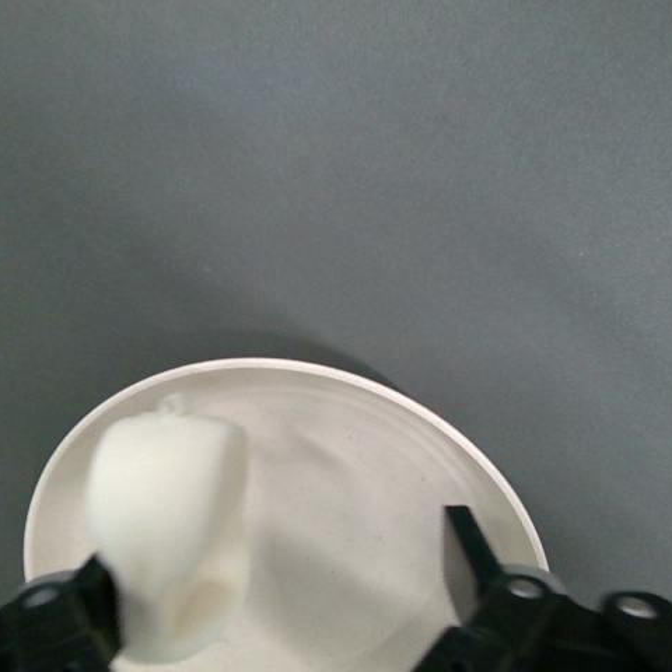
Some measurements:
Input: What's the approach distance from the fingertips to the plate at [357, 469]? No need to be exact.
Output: The approach-axis offset between the TCP and the plate at [357, 469] is 4 cm.
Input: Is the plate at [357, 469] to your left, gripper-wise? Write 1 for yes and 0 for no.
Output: 0
